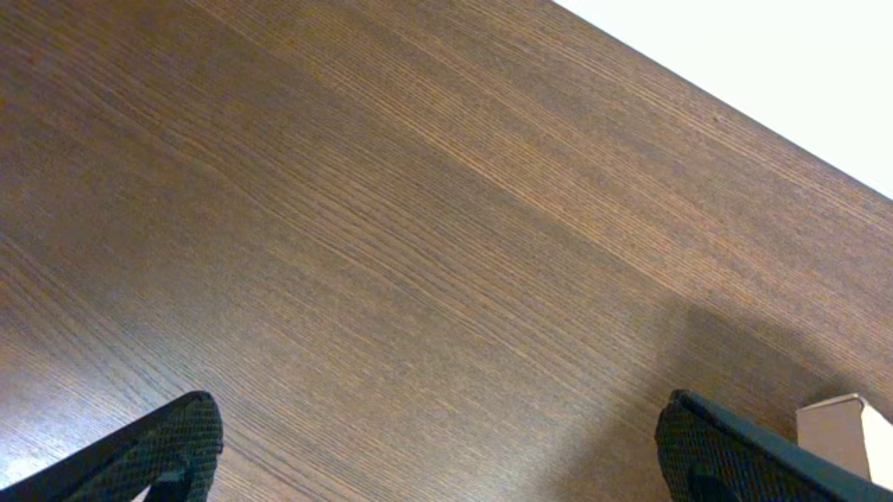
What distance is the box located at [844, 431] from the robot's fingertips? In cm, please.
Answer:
36.3cm.
